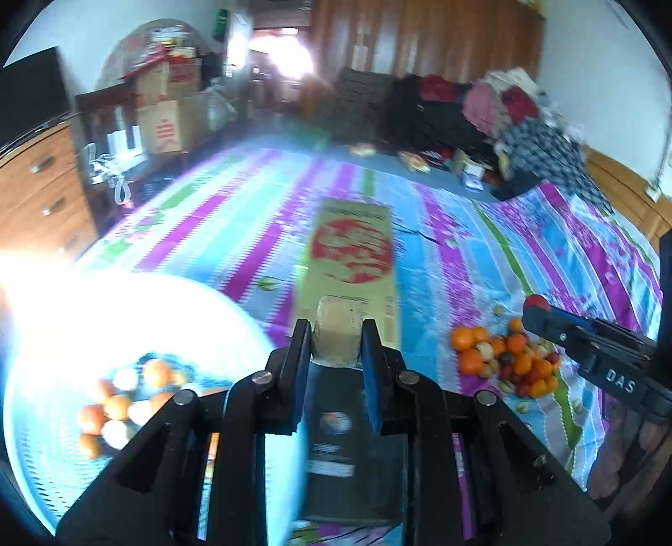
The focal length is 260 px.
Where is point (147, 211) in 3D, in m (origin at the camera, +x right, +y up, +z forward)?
(-0.475, 0.146, 0.530)

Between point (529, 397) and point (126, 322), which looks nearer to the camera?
point (126, 322)

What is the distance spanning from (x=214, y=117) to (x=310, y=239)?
1744mm

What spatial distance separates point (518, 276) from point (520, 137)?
92.0cm

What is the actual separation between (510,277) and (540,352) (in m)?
0.257

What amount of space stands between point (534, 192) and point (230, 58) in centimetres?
222.5

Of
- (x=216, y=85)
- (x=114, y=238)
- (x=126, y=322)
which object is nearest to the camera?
(x=126, y=322)

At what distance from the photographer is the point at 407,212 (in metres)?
0.719

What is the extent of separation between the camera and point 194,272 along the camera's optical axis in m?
0.416

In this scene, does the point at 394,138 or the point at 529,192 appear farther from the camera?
the point at 394,138

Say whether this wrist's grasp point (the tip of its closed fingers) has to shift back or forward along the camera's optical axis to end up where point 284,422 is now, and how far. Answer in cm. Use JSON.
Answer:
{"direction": "back", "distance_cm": 6.6}

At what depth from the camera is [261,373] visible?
79mm

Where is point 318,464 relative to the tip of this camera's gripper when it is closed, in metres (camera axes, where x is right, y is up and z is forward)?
(-0.011, -0.123, 0.033)

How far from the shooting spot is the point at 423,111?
50.47 inches

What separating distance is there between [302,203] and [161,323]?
478 millimetres

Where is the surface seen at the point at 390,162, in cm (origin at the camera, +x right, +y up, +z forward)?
(26.5, 47.8, 108.1)

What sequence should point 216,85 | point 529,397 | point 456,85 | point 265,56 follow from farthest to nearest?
1. point 265,56
2. point 216,85
3. point 456,85
4. point 529,397

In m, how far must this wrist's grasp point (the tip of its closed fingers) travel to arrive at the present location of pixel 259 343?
0.112

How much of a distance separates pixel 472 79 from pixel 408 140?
2.981 feet

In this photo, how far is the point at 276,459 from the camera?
0.474 feet

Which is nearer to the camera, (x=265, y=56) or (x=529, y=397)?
(x=529, y=397)

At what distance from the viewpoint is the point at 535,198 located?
82.6 cm

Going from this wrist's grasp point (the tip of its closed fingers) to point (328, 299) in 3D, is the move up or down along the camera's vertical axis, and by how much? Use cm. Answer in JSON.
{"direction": "up", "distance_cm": 2.0}

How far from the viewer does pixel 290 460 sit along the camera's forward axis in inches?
5.51

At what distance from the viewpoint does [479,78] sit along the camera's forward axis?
4.423 feet

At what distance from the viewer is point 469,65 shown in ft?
4.312

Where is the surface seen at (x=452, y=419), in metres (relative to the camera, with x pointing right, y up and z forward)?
(0.036, -0.045, 0.061)
